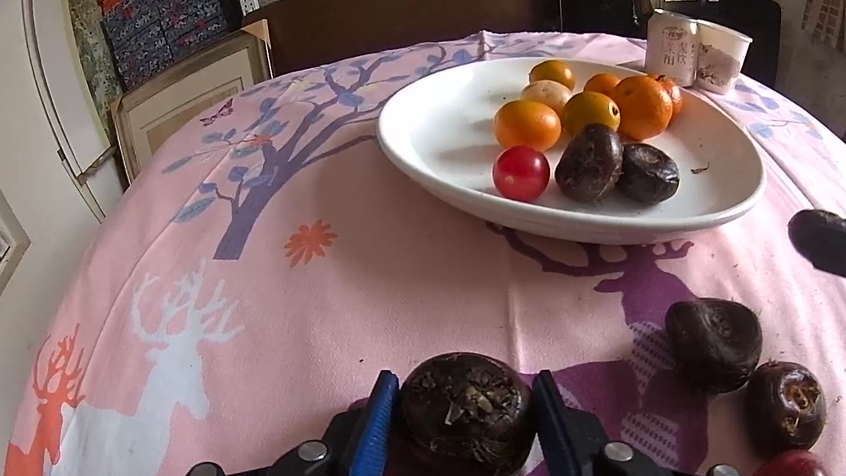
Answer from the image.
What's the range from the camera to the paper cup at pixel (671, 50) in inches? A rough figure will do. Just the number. 12
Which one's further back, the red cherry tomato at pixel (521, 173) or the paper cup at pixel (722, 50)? paper cup
